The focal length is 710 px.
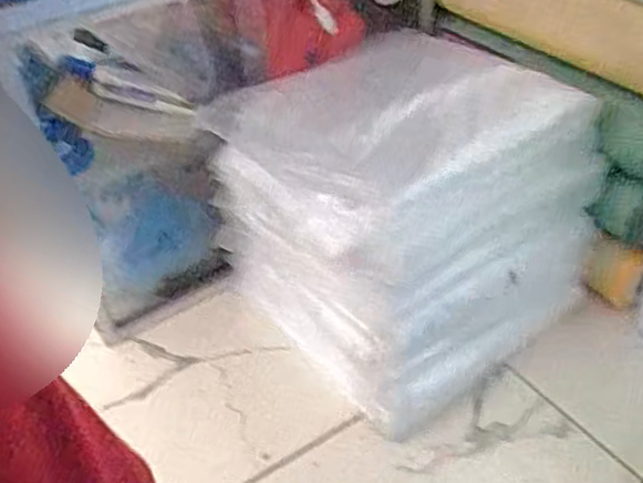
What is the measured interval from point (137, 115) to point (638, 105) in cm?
44.6

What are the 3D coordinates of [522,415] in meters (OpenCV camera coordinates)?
(0.175, 0.152, 0.597)

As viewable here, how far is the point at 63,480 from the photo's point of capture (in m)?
0.277

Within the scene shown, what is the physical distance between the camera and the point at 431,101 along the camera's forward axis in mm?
599

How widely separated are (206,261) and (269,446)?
0.204 meters

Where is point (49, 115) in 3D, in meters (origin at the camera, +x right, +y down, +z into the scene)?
(-0.230, -0.105, 0.626)

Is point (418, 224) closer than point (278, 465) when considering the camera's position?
Yes

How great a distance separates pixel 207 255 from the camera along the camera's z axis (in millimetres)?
703

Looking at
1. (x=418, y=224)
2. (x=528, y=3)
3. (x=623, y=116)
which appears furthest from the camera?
(x=528, y=3)

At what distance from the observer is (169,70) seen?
727 mm

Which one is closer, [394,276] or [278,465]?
[394,276]

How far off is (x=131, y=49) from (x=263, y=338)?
1.033 feet

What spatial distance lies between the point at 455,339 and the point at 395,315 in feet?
0.245

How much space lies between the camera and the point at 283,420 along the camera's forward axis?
0.610m

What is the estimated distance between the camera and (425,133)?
0.566 m

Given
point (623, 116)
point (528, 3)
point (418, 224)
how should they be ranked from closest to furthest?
point (418, 224)
point (623, 116)
point (528, 3)

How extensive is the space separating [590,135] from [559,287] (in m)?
0.137

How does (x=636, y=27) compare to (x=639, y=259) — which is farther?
(x=639, y=259)

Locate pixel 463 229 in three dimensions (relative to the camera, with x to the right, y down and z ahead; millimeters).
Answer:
(109, -8, 539)

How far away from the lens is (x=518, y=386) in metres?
0.615

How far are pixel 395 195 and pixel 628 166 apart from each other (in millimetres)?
228

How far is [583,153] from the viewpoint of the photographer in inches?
23.29

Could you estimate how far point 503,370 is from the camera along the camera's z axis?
2.035 ft
